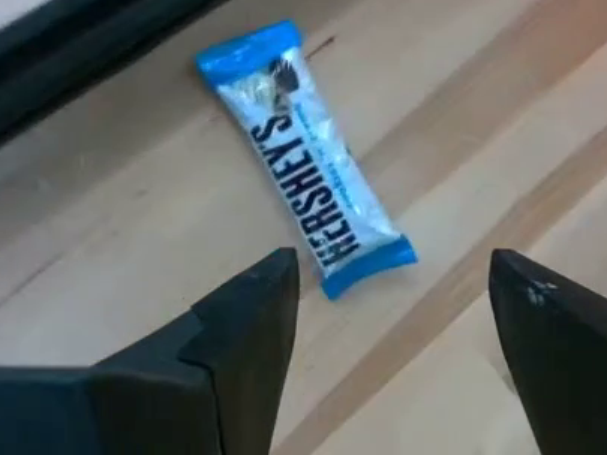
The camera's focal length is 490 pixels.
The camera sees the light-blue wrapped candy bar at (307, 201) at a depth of 154 mm.
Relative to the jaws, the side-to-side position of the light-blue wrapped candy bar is 25 mm left.
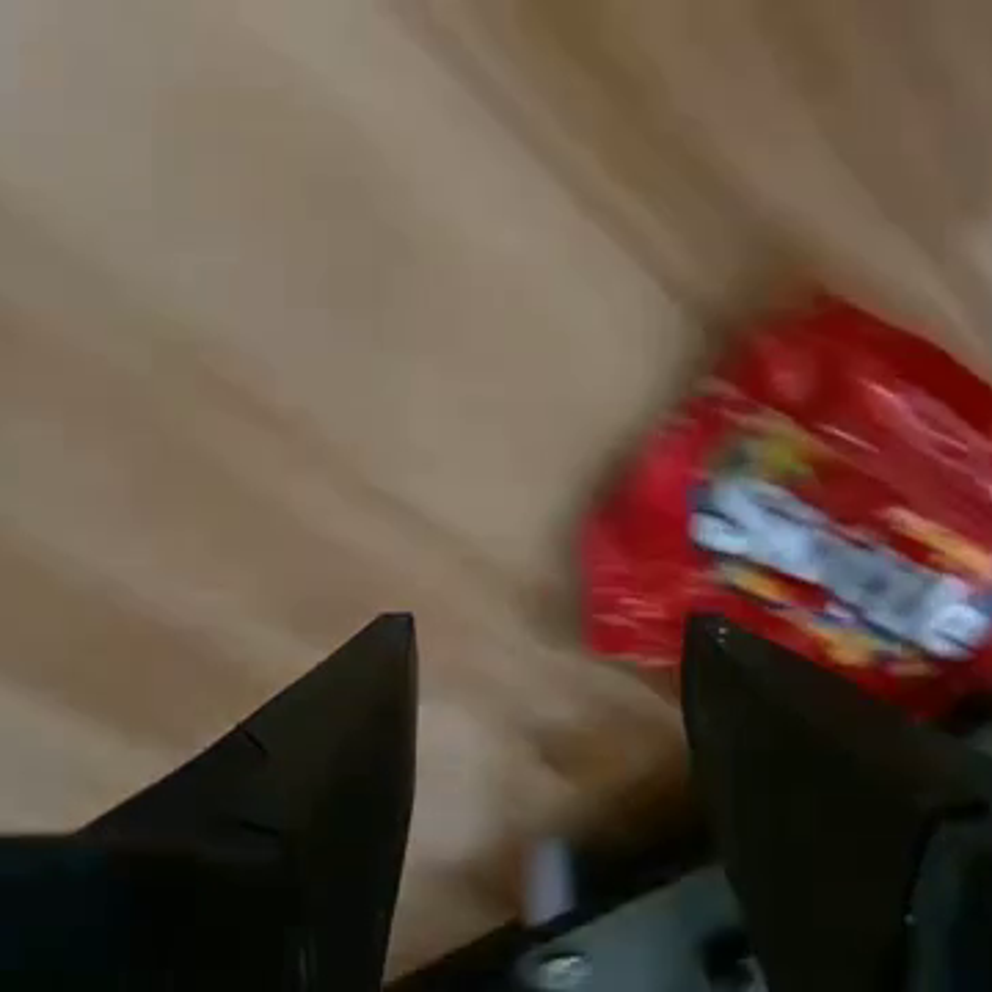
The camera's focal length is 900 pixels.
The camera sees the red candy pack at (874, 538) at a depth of 136 mm.
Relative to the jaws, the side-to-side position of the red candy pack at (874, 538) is 50 mm right.
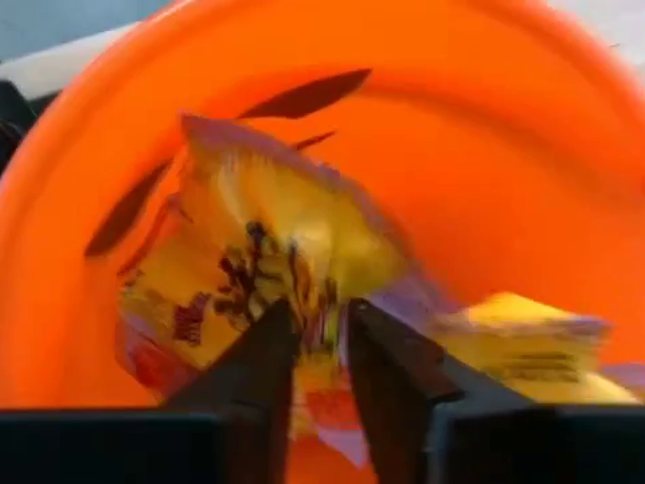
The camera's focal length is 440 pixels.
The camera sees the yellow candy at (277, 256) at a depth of 106 mm.
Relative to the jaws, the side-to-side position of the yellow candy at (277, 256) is 12 mm left.
